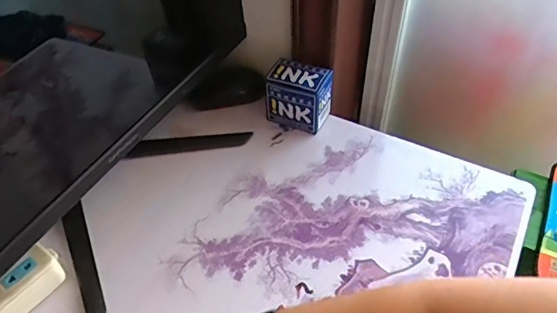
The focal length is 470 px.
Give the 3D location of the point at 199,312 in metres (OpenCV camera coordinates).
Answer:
(-0.075, 0.149, 0.448)

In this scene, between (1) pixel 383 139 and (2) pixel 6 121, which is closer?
(1) pixel 383 139

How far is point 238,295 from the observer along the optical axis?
1.505ft

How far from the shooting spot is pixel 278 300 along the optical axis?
1.491ft

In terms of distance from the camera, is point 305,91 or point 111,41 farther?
point 111,41

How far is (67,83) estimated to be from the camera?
0.72 metres

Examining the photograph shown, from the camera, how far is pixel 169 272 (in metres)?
0.48

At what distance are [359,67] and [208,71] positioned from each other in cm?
22.2

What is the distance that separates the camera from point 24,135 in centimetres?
64.9

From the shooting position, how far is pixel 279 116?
60.1 cm

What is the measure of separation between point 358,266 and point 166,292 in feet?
0.64

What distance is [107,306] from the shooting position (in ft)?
1.49

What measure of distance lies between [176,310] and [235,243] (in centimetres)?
9.0

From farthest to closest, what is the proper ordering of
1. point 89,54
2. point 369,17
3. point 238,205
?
point 89,54
point 369,17
point 238,205

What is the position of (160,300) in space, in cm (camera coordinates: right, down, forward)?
(-11.5, 14.1, 45.8)

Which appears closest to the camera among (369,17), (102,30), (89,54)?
(369,17)

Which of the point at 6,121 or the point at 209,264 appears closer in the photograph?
the point at 209,264

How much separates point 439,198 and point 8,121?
598mm

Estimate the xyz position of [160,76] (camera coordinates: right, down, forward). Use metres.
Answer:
(-0.173, -0.118, 0.687)

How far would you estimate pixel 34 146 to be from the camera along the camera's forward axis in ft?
2.06

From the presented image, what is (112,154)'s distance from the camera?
478mm

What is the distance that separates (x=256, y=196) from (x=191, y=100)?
183 millimetres

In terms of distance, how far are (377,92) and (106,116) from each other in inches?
15.48
